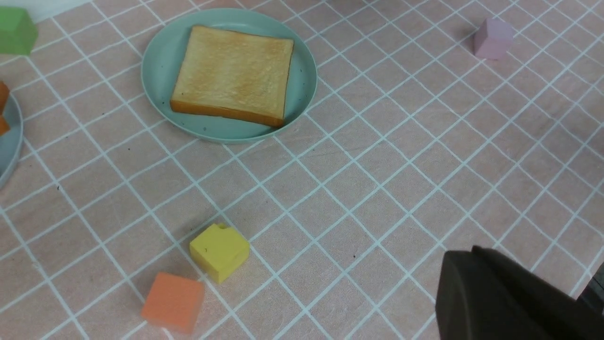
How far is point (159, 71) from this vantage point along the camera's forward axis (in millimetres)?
485

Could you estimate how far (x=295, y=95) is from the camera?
48.9cm

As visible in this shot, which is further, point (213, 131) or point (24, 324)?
point (213, 131)

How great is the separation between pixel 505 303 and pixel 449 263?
1.9cm

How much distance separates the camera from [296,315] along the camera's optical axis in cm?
36.9

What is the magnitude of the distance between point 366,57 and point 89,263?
0.399 meters

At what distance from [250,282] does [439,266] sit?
182mm

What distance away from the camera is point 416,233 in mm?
429

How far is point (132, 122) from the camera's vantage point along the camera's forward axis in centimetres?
45.0

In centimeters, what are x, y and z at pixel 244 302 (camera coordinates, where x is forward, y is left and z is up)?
(36.9, 5.2, -11.0)

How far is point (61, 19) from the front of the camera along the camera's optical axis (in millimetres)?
511

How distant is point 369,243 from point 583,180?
10.95 inches

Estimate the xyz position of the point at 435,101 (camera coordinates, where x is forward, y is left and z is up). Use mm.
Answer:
(531, -162, 92)

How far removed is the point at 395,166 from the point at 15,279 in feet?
1.216

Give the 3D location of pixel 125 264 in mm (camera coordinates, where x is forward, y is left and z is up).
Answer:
(372, 156, -77)

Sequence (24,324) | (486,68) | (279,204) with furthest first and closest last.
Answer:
(486,68) > (279,204) > (24,324)

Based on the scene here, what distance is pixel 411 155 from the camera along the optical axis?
48.1 cm

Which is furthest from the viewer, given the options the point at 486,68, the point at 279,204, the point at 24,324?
the point at 486,68

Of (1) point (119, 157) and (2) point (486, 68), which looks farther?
(2) point (486, 68)

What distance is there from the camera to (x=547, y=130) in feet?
1.742

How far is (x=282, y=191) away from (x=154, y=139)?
0.144m

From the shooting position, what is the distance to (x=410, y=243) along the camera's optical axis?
1.386ft

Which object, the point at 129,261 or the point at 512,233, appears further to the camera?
the point at 512,233
